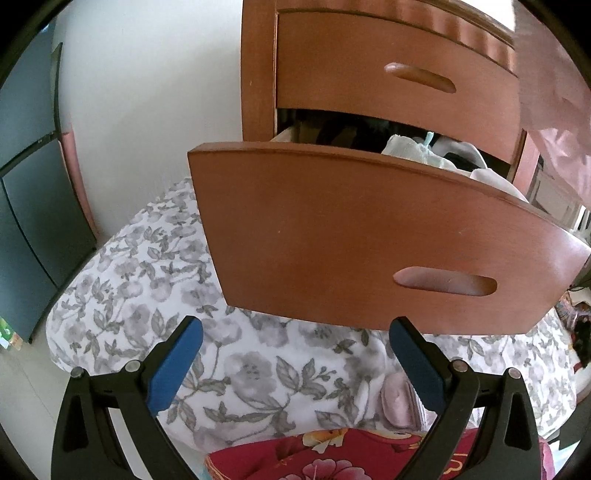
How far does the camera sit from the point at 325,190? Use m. 0.112 m
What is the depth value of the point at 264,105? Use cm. 19.4 cm
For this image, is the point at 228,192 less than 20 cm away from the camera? Yes
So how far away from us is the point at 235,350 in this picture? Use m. 0.275 m
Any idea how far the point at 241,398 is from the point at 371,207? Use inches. 9.9 in
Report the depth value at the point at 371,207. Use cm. 11.2 cm
